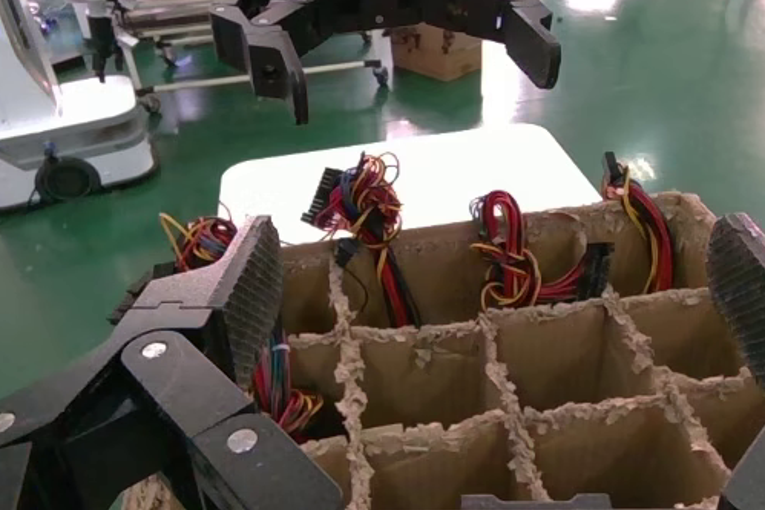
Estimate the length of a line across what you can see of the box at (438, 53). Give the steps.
Real size: about 46.5 cm
Edge pixels: (393, 42), (479, 64)
Apparent size = sqrt((479 - 393)^2 + (64 - 42)^2) = 89 px
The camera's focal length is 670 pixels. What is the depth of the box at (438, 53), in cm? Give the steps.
Depth = focal length * real size / apparent size = 670 * 46.5 / 89 = 350.1 cm
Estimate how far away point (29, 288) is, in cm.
217.1
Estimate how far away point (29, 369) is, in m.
1.876
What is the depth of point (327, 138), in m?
2.947
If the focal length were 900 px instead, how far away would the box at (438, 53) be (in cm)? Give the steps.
Depth = focal length * real size / apparent size = 900 * 46.5 / 89 = 470.2 cm
